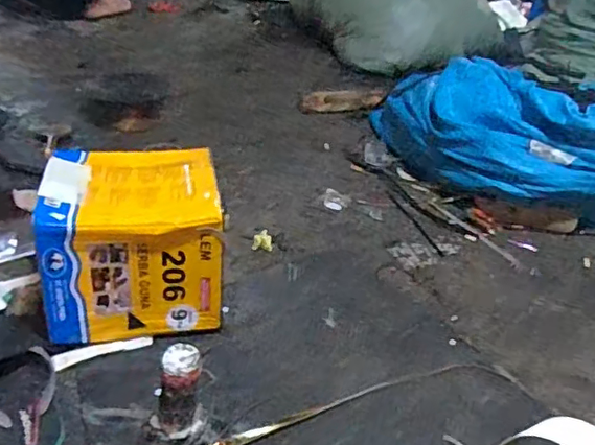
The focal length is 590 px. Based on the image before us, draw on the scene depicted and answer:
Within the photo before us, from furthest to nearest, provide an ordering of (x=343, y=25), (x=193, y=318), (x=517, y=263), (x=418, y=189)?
(x=343, y=25)
(x=418, y=189)
(x=517, y=263)
(x=193, y=318)

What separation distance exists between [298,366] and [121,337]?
0.281 m

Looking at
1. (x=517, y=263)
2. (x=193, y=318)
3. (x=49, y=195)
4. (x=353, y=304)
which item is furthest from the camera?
(x=517, y=263)

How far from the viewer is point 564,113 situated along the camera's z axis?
3.767ft

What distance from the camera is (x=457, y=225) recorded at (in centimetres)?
129.2

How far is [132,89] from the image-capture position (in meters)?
1.547

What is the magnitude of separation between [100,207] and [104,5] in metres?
1.907

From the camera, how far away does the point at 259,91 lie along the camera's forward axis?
177.4cm

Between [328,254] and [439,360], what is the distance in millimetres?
332

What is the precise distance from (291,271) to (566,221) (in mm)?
635

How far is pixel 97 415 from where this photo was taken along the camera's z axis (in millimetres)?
840

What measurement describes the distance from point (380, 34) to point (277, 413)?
150.2cm

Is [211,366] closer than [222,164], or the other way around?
[211,366]

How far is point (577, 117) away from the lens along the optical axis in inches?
44.35

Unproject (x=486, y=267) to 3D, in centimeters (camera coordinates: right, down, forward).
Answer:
(38.6, 9.3, 118.6)

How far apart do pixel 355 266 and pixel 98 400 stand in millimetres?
537

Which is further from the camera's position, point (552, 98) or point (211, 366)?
point (552, 98)

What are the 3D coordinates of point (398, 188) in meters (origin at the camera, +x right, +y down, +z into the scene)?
(0.245, -0.082, 1.408)

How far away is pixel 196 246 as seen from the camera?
0.884 meters

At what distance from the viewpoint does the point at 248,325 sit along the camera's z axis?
39.92 inches

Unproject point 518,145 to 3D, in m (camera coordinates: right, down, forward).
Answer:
(0.468, -0.163, 1.222)

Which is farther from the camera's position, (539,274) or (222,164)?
(222,164)

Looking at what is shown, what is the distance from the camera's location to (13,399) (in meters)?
0.843
